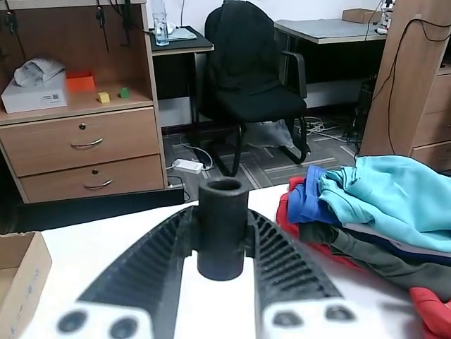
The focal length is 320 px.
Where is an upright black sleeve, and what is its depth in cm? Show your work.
Position in the image: (223, 229)
Edges: (199, 227), (248, 229)
Size in pixels = √((248 - 199)² + (229 - 227)²) = 49 px
True size ≈ 1.9 cm
Depth = focal length · true size / size in pixels = 320 · 1.9 / 49 = 12.4 cm
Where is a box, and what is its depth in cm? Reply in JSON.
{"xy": [17, 275], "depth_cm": 31.4}
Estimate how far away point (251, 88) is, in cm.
188.7
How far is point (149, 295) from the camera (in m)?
0.085
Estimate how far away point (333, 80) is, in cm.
236.0
